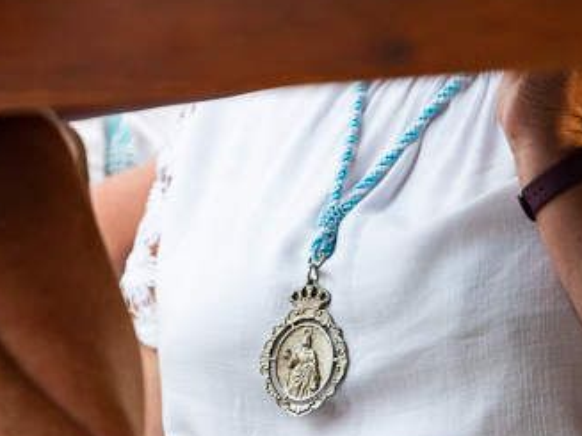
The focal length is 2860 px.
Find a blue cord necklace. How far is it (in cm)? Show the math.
Position in the image: (307, 321)
Endpoints: (282, 406), (456, 75)
Size in the image = sqrt((456 - 282)^2 + (406 - 75)^2) = 374 px
True size: about 20.6 cm
Distance from the camera = focal length * true size / size in the image = 2860 * 20.6 / 374 = 157.5 cm
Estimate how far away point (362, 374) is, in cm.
156.5
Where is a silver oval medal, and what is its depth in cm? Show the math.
Position in the image: (305, 353)
Endpoints: (296, 415), (315, 282)
Size in the image = sqrt((315 - 296)^2 + (415 - 282)^2) = 134 px
True size: about 7.4 cm
Distance from the camera = focal length * true size / size in the image = 2860 * 7.4 / 134 = 157.9 cm
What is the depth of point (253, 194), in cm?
162.8
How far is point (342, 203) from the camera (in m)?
1.574
